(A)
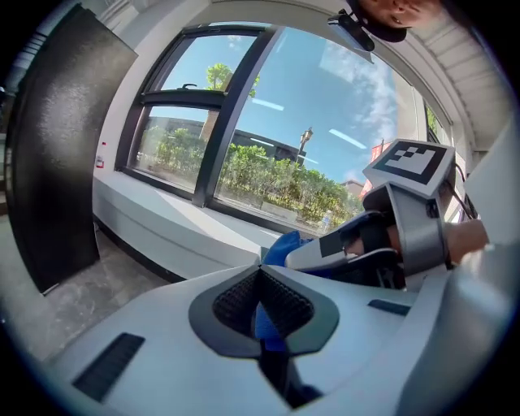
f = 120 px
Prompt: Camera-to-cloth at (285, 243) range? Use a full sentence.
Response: The distance from the camera to the cloth at (285, 243) is 16.9 centimeters.

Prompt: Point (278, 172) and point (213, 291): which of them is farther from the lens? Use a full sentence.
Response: Of point (278, 172) and point (213, 291), the camera is farther from point (278, 172).

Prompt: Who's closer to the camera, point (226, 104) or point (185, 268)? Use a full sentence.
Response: Between point (226, 104) and point (185, 268), the one more in the foreground is point (185, 268).

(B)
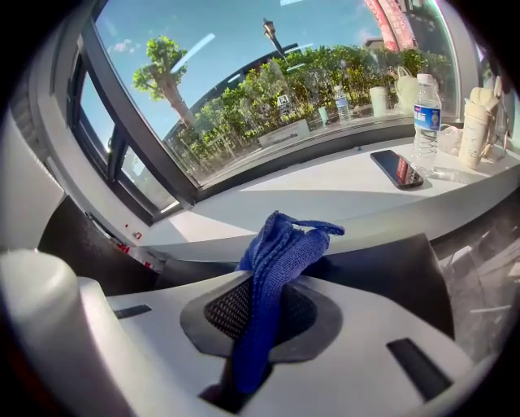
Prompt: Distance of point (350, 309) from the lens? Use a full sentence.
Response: Point (350, 309) has a depth from the camera of 4.5 centimeters.

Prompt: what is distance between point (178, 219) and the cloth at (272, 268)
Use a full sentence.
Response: The straight-line distance between point (178, 219) and the cloth at (272, 268) is 81.8 centimeters.

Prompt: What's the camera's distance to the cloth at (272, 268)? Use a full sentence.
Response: Along the camera's viewing axis, the cloth at (272, 268) is 8.8 centimeters out.

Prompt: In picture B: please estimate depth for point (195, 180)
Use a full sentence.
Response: Point (195, 180) appears at a camera distance of 70.7 centimeters.

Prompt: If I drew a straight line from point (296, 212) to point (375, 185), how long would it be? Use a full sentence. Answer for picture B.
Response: As the crow flies, point (296, 212) to point (375, 185) is 20.7 centimeters.

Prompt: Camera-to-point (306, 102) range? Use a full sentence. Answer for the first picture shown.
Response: The distance between the lens and point (306, 102) is 68.1 centimeters.

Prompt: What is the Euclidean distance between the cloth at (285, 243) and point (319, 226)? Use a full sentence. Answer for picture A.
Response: As the crow flies, the cloth at (285, 243) to point (319, 226) is 80.0 centimeters.

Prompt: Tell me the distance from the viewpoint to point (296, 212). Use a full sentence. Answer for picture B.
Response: Measured from the camera, point (296, 212) is 29.8 centimeters away.

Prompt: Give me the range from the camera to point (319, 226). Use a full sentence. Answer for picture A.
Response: Relative to the camera, point (319, 226) sits at a depth of 84.9 centimeters.

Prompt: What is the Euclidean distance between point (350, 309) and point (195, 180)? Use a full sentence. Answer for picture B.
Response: The direct distance between point (350, 309) and point (195, 180) works out to 85.4 centimeters.

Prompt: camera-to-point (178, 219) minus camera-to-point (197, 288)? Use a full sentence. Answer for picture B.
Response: Along the optical axis, point (178, 219) lies beyond point (197, 288) by 62.5 centimeters.

